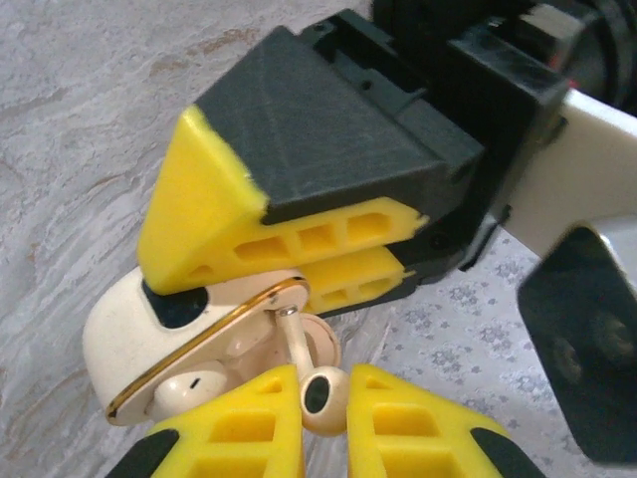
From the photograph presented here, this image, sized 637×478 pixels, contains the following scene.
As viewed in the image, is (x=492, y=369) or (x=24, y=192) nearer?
(x=24, y=192)

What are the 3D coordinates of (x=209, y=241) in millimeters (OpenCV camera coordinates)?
(-22, 0, 76)

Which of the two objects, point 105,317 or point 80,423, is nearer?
point 105,317

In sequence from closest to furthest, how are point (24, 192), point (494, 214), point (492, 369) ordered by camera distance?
point (494, 214), point (24, 192), point (492, 369)

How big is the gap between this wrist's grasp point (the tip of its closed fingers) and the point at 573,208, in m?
0.077

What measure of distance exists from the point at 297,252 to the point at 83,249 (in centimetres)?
22.4

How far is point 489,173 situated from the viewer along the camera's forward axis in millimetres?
89

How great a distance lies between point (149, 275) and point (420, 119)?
0.070 metres

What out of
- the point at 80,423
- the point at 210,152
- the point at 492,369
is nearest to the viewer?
the point at 210,152

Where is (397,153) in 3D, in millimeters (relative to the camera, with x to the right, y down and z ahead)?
(15, -16, 75)

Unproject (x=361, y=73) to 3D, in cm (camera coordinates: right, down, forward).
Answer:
(1.1, -4.2, 9.8)

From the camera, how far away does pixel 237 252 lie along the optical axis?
0.268ft

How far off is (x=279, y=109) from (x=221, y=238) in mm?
31

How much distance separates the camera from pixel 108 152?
259 mm

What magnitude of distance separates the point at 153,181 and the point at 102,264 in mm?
70

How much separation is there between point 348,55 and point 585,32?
54 mm

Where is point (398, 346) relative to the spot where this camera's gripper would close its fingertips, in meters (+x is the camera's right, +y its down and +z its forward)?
(0.137, 0.151, 0.587)

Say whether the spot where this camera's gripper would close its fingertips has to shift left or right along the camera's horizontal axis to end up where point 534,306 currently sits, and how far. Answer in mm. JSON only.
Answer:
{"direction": "right", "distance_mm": 51}

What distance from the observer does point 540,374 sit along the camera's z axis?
56.6 cm

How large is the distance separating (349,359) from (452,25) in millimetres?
537

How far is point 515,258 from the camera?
0.667 meters

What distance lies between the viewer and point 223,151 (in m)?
0.078

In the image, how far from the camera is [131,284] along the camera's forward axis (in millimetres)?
91

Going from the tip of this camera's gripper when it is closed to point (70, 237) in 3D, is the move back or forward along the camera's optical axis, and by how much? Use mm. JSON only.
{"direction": "forward", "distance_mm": 153}

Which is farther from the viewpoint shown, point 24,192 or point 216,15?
point 216,15

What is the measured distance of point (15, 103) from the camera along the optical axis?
0.708 ft

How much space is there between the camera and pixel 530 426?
0.540m
